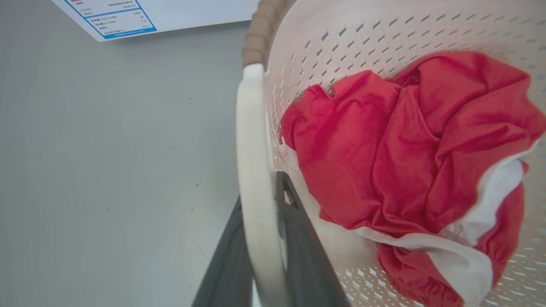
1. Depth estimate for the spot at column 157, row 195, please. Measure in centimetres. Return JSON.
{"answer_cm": 23.0}
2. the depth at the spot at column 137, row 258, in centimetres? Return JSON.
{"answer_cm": 22.5}
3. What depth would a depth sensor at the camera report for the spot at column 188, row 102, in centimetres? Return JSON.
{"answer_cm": 23.8}
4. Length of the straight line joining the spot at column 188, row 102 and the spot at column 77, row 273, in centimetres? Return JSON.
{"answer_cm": 22.8}
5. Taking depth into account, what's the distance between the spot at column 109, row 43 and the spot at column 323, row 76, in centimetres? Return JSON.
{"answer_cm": 25.0}
